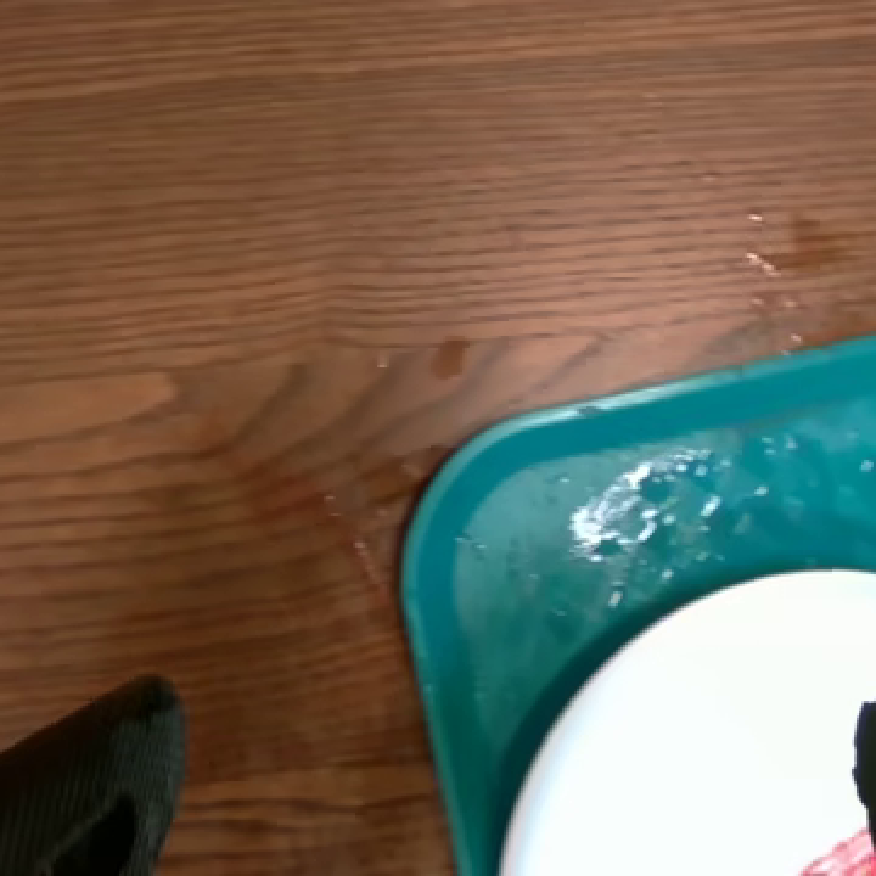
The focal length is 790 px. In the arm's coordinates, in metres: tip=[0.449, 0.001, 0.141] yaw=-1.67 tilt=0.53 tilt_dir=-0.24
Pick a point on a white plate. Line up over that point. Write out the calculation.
White plate: pixel (765, 706)
Where the gripper would land: (480, 585)
Error right in the image ≈ 0.086 m
Error up in the image ≈ -0.036 m
Image right, in the arm's axes = (cos(yaw), sin(yaw)) = (cos(-1.67), sin(-1.67)) = (-0.099, -0.995)
Image up, in the arm's axes = (-sin(yaw), cos(yaw)) = (0.995, -0.099)
Move = error right * image right + error up * image up = 0.086 * (-0.099, -0.995) + (-0.036) * (0.995, -0.099) = (-0.044, -0.082) m
New position = tip + move = (0.449, 0.001) + (-0.044, -0.082) = (0.405, -0.081) m
Length of the move = sqrt((-0.044)^2 + (-0.082)^2) = 0.093 m
Lined up to begin with (within 0.02 m)? 0.093 >= 0.02, so no
